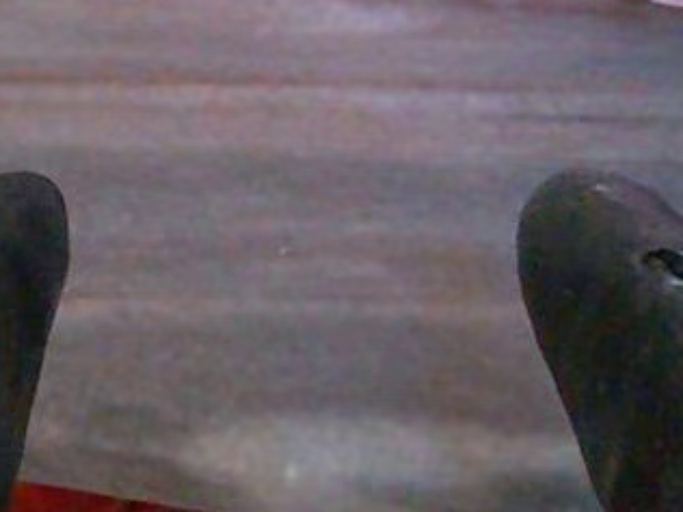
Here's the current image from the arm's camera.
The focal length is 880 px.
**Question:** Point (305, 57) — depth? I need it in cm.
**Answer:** ~17.8 cm.

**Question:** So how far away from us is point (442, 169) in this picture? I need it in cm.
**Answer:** ~15.7 cm.

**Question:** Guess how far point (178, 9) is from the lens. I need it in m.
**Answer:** ~0.189 m.

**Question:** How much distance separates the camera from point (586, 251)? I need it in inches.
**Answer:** ~3.5 in.

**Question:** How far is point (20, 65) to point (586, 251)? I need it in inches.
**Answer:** ~5.1 in.

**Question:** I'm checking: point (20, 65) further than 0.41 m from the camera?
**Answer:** No.

